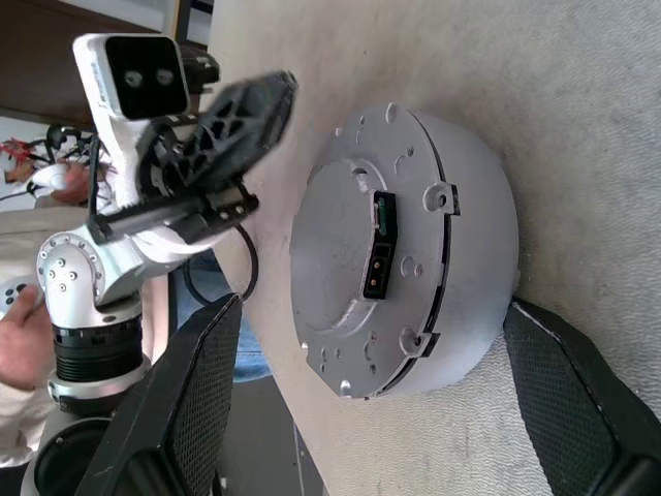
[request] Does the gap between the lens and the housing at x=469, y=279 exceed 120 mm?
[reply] Nope.
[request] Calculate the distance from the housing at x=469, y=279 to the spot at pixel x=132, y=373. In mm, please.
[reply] 252 mm.
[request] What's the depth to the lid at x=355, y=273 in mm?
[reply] 113 mm.
